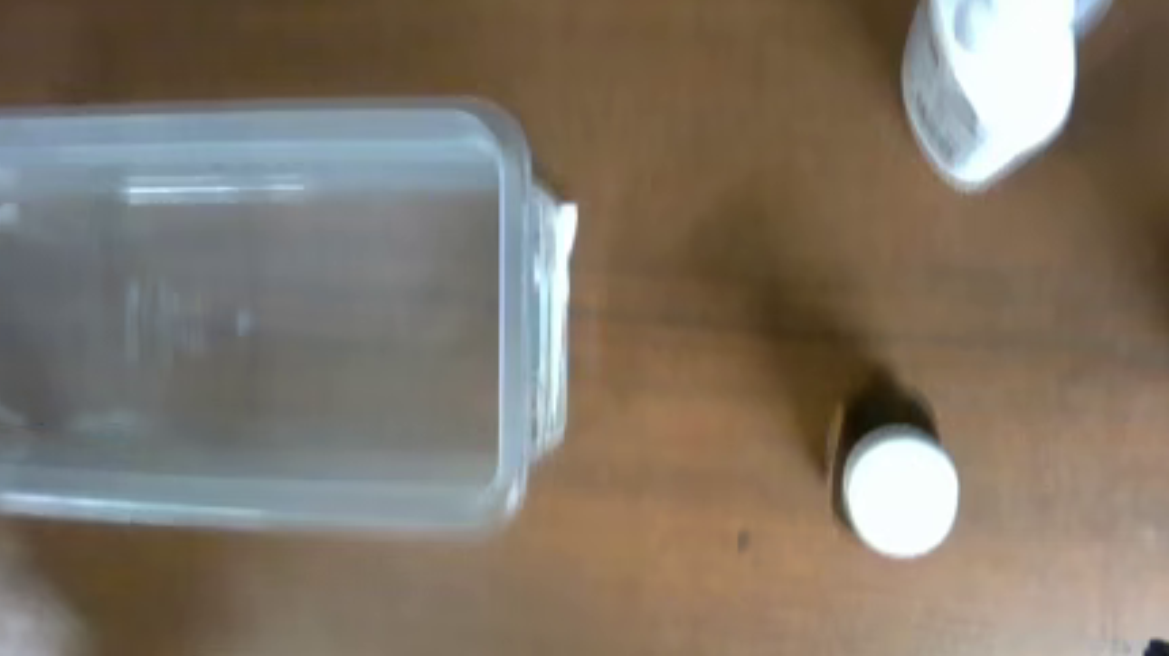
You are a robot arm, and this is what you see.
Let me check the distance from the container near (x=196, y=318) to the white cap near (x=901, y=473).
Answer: approx 32.0 cm
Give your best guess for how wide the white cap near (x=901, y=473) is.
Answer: Somewhere near 3.1 cm.
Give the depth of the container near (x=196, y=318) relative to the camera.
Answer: About 39.8 cm.
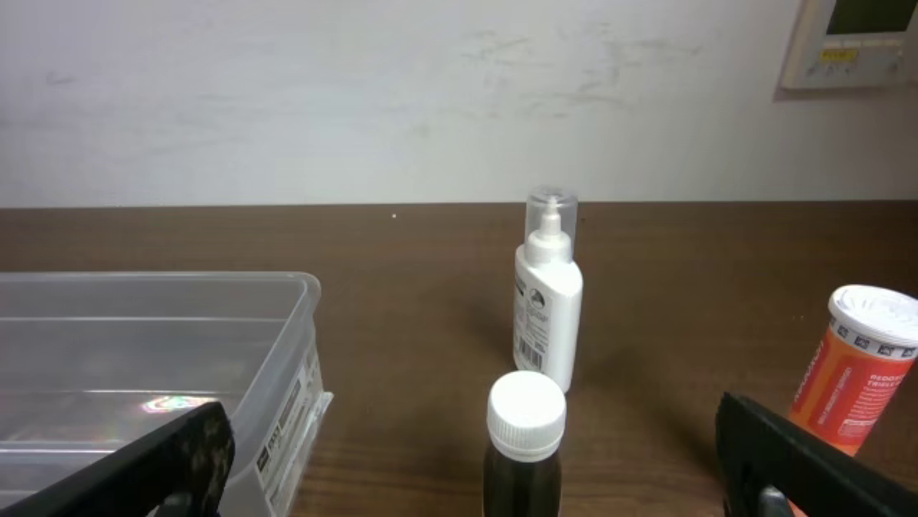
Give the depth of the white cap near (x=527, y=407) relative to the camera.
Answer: About 17.6 cm.
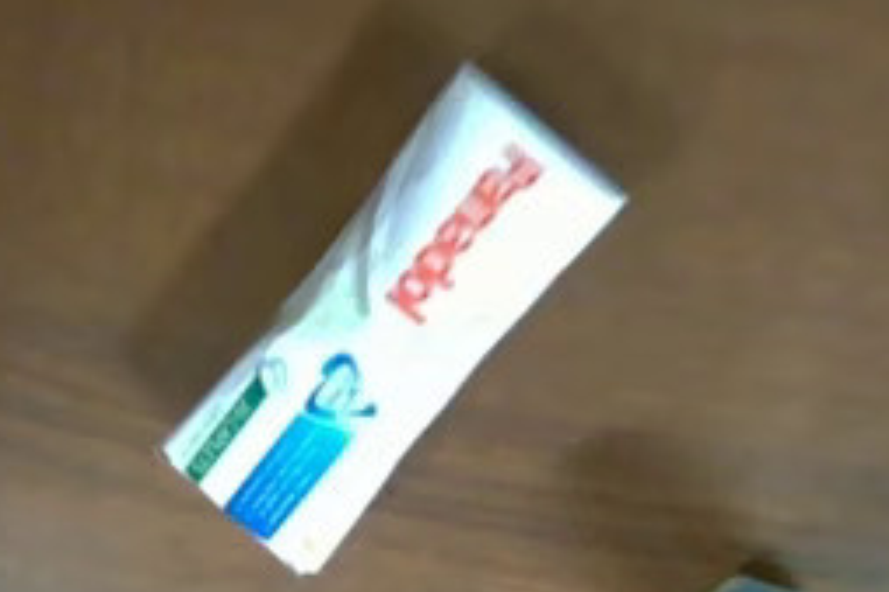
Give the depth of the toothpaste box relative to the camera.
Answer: About 27.0 cm.
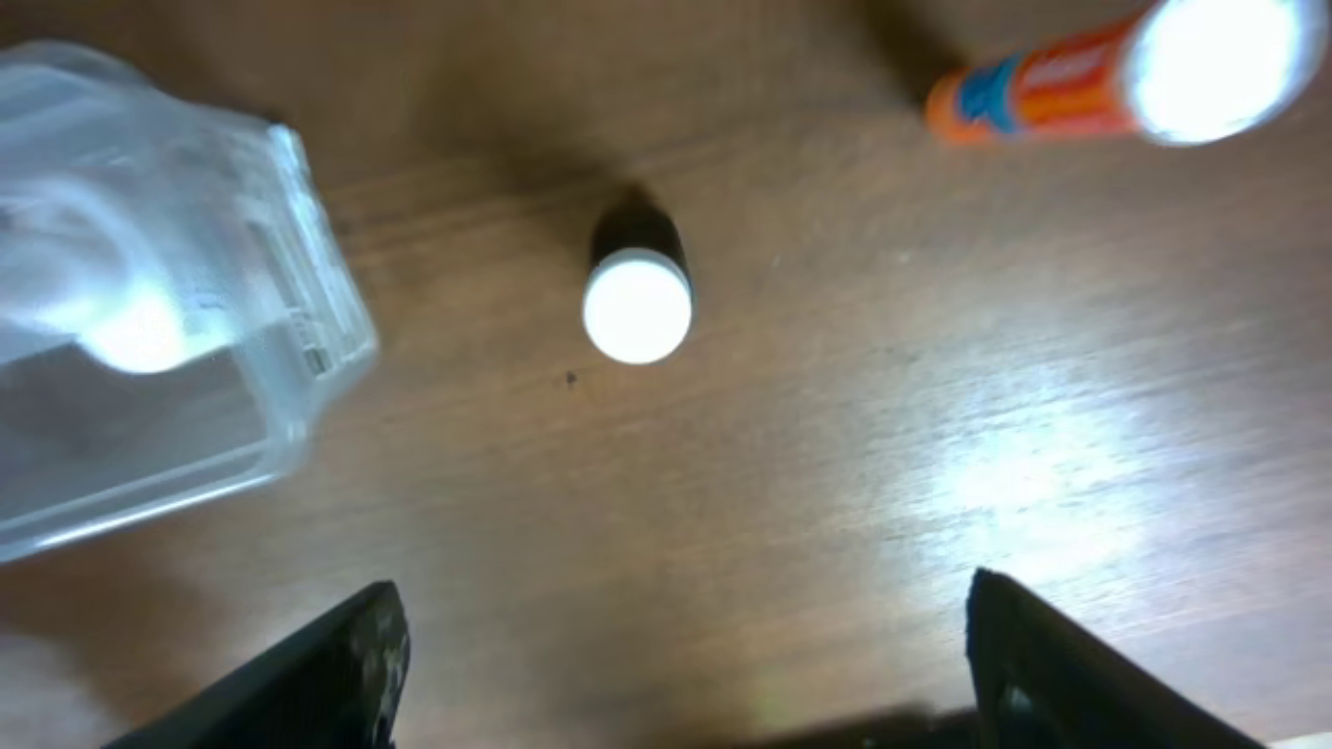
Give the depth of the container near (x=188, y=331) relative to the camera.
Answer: About 20.8 cm.
